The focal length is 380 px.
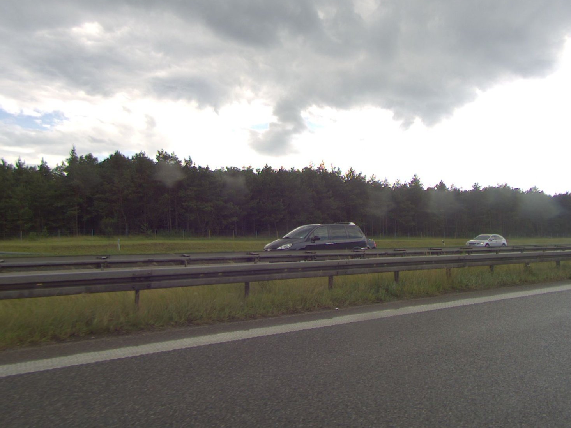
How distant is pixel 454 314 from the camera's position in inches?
258

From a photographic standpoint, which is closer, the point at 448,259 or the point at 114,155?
the point at 448,259

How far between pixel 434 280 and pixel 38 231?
4603cm

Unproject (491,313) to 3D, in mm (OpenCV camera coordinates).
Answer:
(3516, 1642, 6834)

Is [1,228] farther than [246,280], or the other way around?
[1,228]

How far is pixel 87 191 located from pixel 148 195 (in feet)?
38.2

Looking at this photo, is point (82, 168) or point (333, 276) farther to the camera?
point (82, 168)

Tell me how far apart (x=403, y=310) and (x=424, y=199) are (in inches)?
3131

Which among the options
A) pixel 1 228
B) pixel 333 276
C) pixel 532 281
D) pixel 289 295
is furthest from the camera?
pixel 1 228

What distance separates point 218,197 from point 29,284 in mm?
49397

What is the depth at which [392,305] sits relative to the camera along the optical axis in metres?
7.54

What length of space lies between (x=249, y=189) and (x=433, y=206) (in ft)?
142

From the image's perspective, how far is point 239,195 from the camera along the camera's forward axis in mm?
56476

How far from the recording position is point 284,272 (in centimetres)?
710

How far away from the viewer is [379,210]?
69.3 metres

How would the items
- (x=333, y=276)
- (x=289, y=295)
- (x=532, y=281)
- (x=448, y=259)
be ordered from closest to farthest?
(x=289, y=295)
(x=333, y=276)
(x=448, y=259)
(x=532, y=281)

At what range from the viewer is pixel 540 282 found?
1067 centimetres

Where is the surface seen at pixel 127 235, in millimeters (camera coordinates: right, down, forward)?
(-19048, 2504, 44883)

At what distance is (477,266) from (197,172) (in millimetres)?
46301

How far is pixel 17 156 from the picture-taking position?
159ft

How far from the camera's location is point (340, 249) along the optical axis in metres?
12.4

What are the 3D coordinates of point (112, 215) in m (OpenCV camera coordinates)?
(-22.04, 0.21, 47.52)

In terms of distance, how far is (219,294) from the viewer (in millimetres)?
6691
